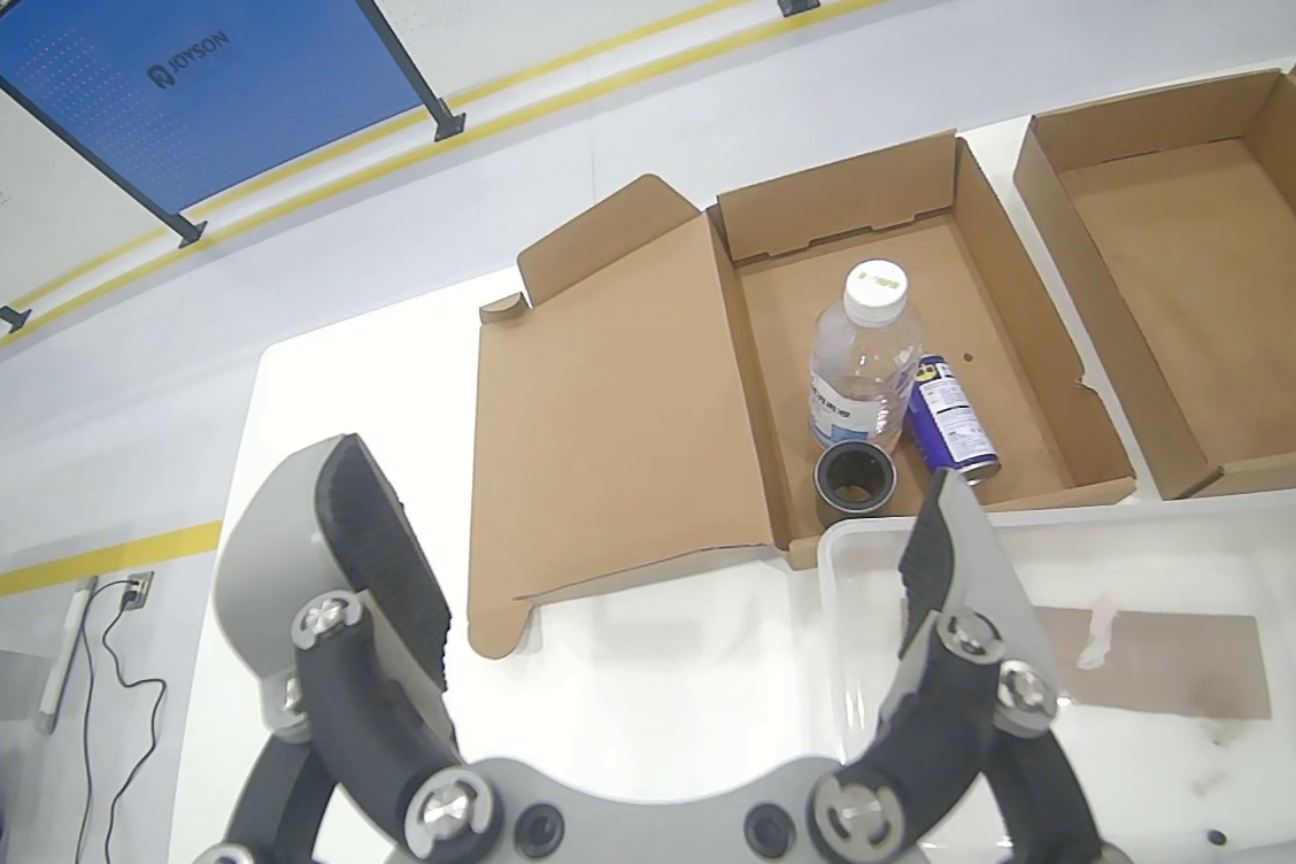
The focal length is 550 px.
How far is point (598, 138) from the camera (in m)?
2.010
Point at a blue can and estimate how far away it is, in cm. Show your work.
Pixel: (948, 432)
Edges: (913, 439), (971, 409)
Size in the image = √((971 - 913)² + (439 - 409)²) = 65 px
True size ≈ 4.3 cm
Depth = focal length · true size / size in the image = 550 · 4.3 / 65 = 36.4 cm
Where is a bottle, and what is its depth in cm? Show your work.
Pixel: (866, 348)
Edges: (813, 345), (917, 365)
Size in the image = √((917 - 813)² + (365 - 345)²) = 106 px
True size ≈ 5.8 cm
Depth = focal length · true size / size in the image = 550 · 5.8 / 106 = 30.1 cm
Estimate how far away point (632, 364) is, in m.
0.468
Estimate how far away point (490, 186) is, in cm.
207.2
